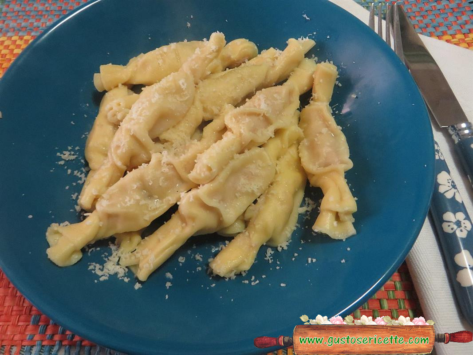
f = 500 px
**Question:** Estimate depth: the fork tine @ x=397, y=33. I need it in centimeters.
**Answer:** 35.2

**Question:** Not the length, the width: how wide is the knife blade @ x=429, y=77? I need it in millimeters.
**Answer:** 18

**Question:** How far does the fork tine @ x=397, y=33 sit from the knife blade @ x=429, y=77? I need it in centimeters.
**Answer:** 4.4

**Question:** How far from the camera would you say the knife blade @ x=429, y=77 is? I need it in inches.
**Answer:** 13.0

